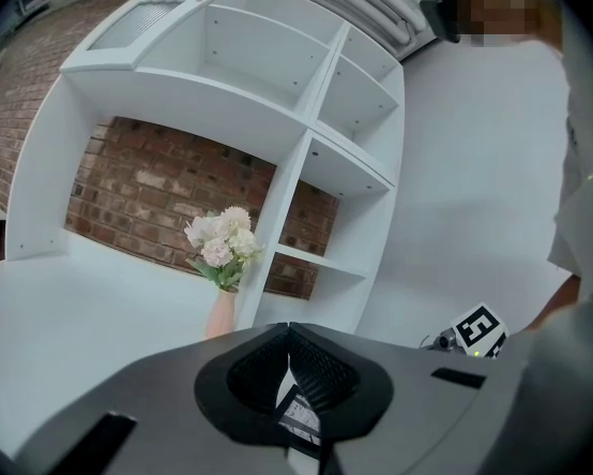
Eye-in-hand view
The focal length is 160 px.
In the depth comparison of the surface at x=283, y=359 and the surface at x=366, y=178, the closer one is the surface at x=283, y=359.
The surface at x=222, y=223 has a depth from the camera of 10 inches.
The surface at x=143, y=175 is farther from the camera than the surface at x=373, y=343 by 13 inches.
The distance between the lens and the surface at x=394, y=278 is 27 inches.
